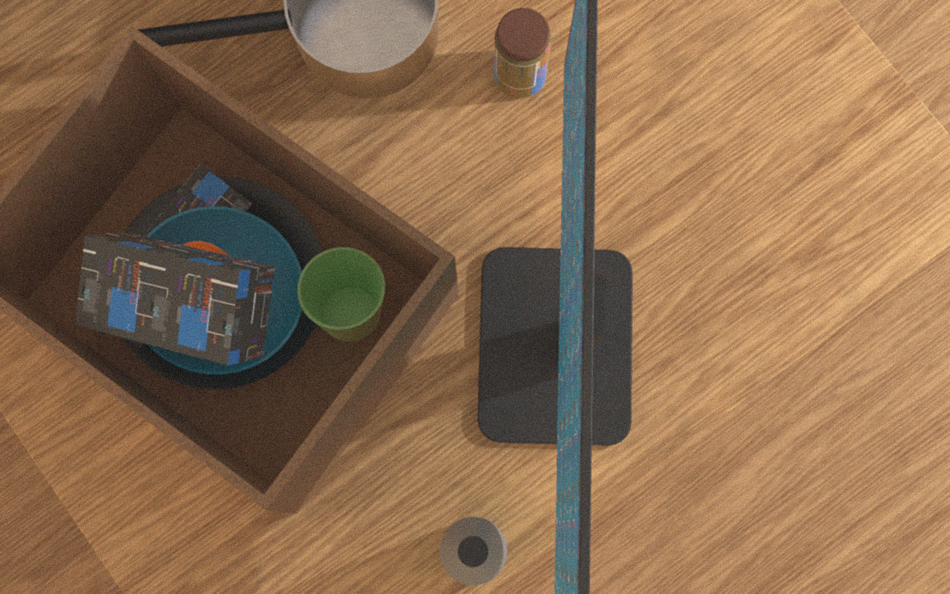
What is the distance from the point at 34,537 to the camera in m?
2.151

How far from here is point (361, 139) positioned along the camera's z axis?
1554 millimetres

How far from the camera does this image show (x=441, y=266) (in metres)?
1.303

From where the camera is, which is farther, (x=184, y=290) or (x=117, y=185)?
(x=117, y=185)

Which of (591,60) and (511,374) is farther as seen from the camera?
(511,374)

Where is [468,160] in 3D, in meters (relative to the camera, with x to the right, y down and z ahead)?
(-0.007, -0.157, 1.549)

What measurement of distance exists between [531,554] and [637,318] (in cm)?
28.7

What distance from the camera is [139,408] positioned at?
50.45 inches

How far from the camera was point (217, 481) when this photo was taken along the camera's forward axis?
4.880 feet

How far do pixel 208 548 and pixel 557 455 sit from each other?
0.422 metres

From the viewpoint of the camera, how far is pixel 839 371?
2189 millimetres

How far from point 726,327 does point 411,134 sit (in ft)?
1.381

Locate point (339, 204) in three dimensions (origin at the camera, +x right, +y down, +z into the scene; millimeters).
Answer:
(-143, -97, 1422)

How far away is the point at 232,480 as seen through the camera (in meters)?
1.269

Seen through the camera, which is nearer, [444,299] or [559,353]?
[559,353]

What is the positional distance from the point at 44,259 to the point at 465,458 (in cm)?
51.5

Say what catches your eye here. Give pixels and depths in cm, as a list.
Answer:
- bottle (473, 551): 131.0 cm
- cup (343, 292): 147.5 cm

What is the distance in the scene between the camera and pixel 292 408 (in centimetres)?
149.8
